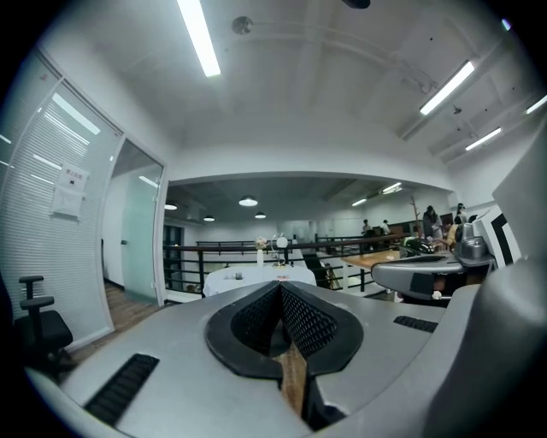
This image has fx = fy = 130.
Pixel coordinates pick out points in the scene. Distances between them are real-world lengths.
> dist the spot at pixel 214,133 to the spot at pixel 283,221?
Roughly 4756 millimetres.
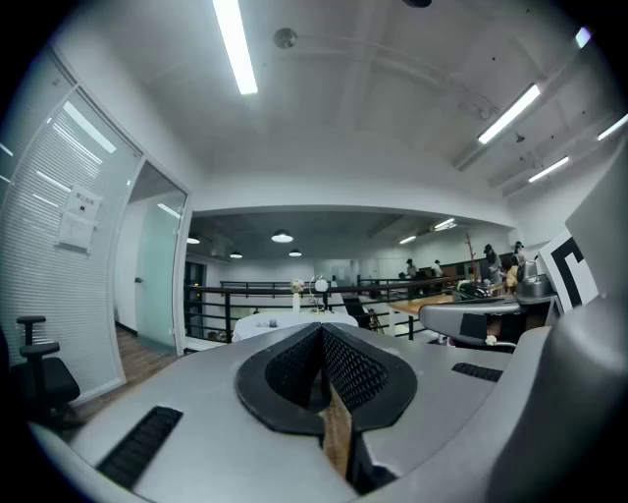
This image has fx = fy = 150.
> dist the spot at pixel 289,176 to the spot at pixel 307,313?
Roughly 1912 millimetres.
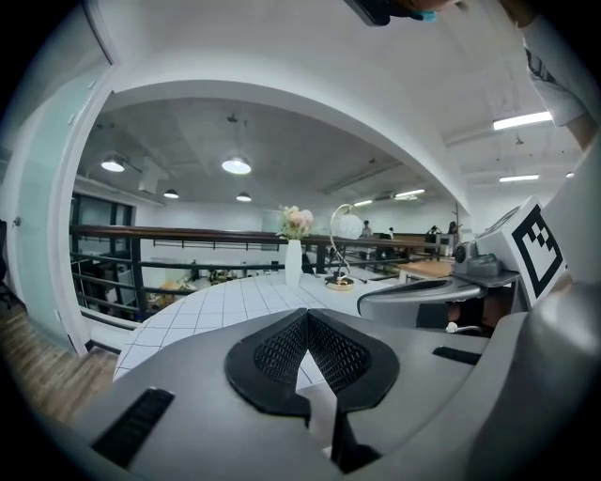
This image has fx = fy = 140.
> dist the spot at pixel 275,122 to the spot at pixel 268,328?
Roughly 3138 millimetres.
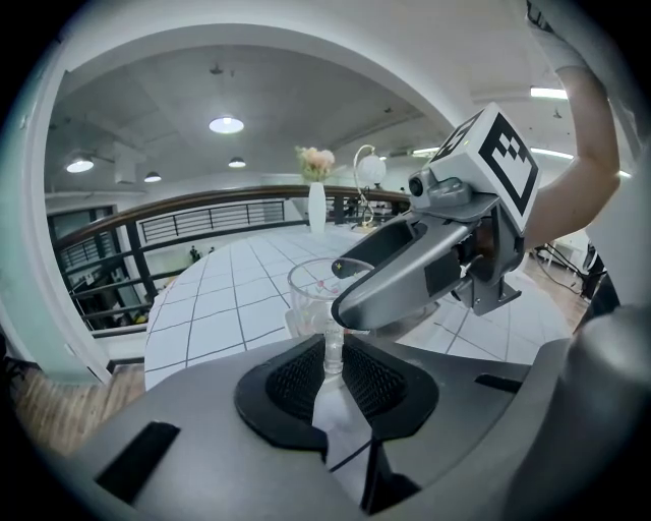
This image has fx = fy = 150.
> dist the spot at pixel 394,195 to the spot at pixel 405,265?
Roughly 1412 millimetres.
